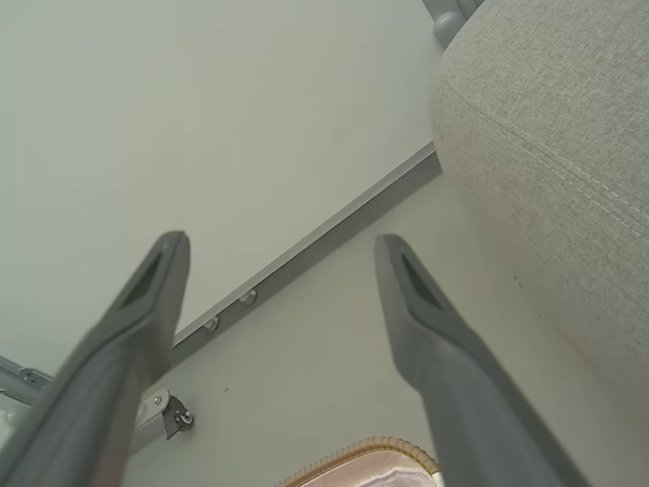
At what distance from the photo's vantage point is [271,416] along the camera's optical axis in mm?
749

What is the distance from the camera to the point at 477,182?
0.368 m

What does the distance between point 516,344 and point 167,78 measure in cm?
57.6

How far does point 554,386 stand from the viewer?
532 millimetres

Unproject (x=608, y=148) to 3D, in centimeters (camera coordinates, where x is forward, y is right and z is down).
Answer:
(24.8, 14.3, -4.8)

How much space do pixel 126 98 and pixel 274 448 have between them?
570 millimetres

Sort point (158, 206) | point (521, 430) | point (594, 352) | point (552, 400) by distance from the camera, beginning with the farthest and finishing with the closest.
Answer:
1. point (158, 206)
2. point (552, 400)
3. point (594, 352)
4. point (521, 430)

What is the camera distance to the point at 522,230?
0.326m

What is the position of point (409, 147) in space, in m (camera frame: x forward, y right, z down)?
(0.774, 0.136, -0.157)

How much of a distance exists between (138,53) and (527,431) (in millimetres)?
666

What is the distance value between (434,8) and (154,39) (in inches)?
15.21

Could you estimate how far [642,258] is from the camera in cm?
22.8

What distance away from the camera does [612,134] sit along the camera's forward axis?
0.249 meters

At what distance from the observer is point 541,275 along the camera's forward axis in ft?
1.086

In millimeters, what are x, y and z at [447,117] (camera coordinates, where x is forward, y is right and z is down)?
(394, 100, -104)

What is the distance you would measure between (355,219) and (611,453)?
0.556 meters

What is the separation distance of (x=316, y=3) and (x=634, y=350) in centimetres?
55.0

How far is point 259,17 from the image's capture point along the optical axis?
0.609m

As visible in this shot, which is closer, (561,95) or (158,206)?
(561,95)

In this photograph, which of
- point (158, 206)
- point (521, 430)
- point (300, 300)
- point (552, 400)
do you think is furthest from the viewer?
point (300, 300)

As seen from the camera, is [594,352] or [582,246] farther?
[594,352]

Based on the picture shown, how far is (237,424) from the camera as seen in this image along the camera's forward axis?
783 mm

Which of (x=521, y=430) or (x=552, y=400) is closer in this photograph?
(x=521, y=430)
